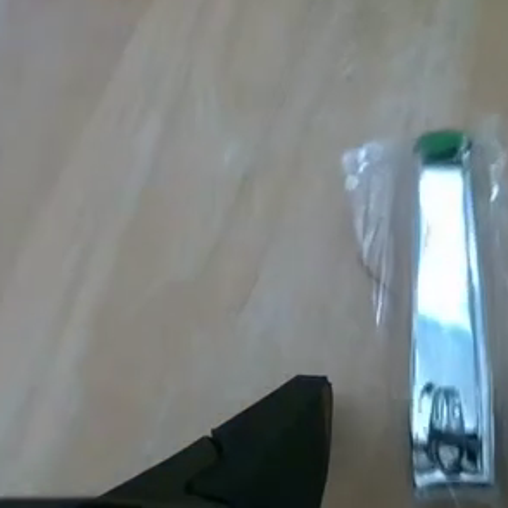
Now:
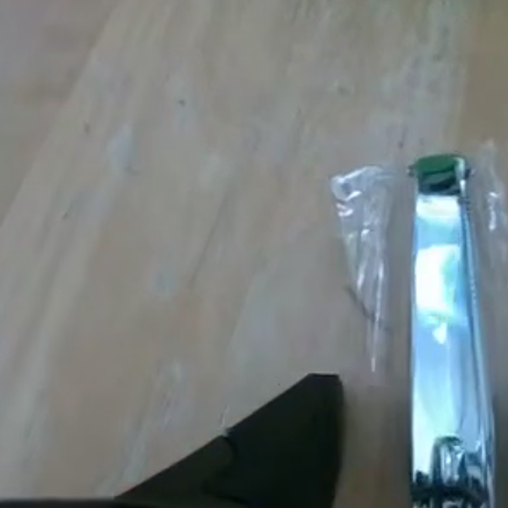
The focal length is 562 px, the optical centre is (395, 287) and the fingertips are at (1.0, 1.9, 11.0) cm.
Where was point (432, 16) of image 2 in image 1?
[441, 0]
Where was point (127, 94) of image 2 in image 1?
[155, 90]
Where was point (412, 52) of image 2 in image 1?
[420, 36]
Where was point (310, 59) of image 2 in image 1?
[323, 48]
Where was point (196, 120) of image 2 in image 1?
[216, 111]
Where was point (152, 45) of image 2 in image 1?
[178, 44]
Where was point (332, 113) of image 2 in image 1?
[343, 96]
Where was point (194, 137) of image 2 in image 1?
[214, 127]
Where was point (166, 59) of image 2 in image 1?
[190, 57]
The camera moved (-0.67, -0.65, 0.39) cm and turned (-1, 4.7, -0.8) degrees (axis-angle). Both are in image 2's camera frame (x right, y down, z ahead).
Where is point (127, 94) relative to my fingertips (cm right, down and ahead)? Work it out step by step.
In image 1: (155, 90)
Lens distortion: small
With the camera's turn undone = (155, 90) rotated by (1, -4.7, 0.8) degrees = (100, 67)
Parallax in x = 100 − 127 = -27 px
Pixels from centre = 100 − 395 = -295 px
Depth = (focal length × move right − pixels from centre × move ahead) / parallax = (562 × (-0.67) − (-295) × 0.39) / (-27) = (-376.54 − (-115.05)) / (-27) = -261.49 / (-27) = 9.7 cm
Right of the camera = (x − centre x) × depth / focal length = (127 − 395) × 9.7 / 562 = -4.6 cm
Down from the camera = (y − centre y) × depth / focal length = (94 − 287) × 9.7 / 562 = -3.3 cm
Offset = (right, down, depth) − fingertips = (-4.6, -3.3, 9.7) − (1.0, 1.9, 11.0) = (-5.6, -5.2, -1.3) cm
Is that point where the fingertips would close? no
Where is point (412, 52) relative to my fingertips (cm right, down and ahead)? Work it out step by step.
In image 1: (420, 36)
Lens distortion: small
With the camera's turn undone = (420, 36) rotated by (1, -4.7, 0.8) degrees = (377, 24)
Parallax in x = 377 − 412 = -35 px
Pixels from centre = 377 − 395 = -18 px
Depth = (focal length × move right − pixels from centre × move ahead) / parallax = (562 × (-0.67) − (-18) × 0.39) / (-35) = (-376.54 − (-7.02)) / (-35) = -369.52 / (-35) = 10.6 cm
Right of the camera = (x − centre x) × depth / focal length = (412 − 395) × 10.6 / 562 = 0.3 cm
Down from the camera = (y − centre y) × depth / focal length = (52 − 287) × 10.6 / 562 = -4.4 cm
Offset = (right, down, depth) − fingertips = (0.3, -4.4, 10.6) − (1.0, 1.9, 11.0) = (-0.7, -6.3, -0.4) cm
Is that point where the fingertips would close? no
